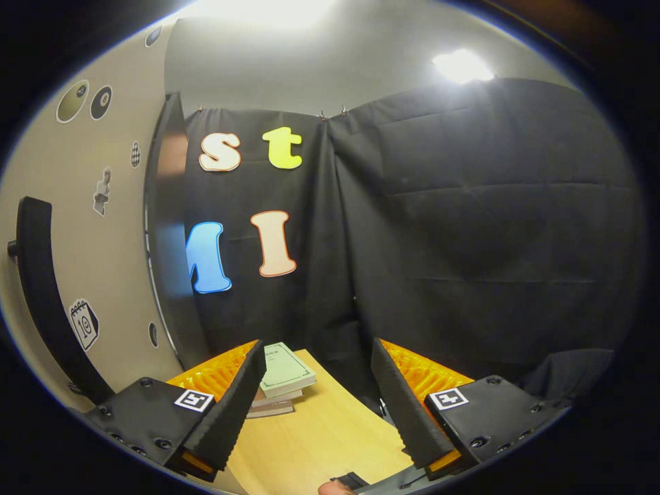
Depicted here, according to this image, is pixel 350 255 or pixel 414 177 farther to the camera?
pixel 350 255

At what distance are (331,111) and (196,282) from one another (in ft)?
4.072

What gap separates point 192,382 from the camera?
74 mm

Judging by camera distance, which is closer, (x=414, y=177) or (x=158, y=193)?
(x=158, y=193)

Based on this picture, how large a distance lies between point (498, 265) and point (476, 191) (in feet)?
0.927

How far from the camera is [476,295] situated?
0.612 metres

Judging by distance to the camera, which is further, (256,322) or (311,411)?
(256,322)

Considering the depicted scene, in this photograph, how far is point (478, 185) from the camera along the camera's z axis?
22.71 inches

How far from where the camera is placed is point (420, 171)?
28.03 inches

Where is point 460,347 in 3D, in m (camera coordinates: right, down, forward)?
(0.502, 0.420, 0.636)

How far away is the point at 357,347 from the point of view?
0.941m

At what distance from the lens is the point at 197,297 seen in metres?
0.688

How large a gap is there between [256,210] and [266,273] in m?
0.291

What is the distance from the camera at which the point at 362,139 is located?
86.1cm

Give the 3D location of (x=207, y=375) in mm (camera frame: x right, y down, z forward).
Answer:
(-65, 78, 85)

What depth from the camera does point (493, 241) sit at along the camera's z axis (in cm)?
56.4

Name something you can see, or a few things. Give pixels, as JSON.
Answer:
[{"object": "table", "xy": [316, 441]}]

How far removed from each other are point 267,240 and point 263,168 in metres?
0.358
